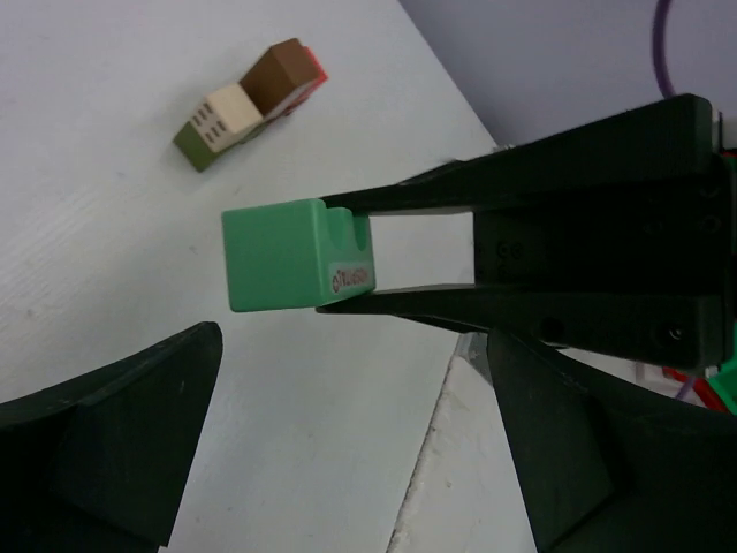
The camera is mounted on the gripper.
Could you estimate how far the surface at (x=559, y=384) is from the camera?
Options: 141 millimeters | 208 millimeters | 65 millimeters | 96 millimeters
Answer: 96 millimeters
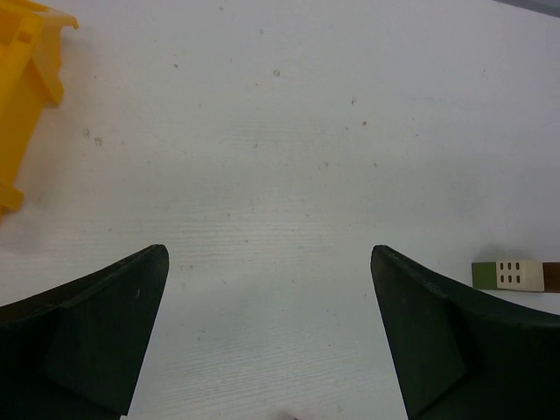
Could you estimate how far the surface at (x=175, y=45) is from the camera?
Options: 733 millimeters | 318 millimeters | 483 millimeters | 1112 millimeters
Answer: 318 millimeters
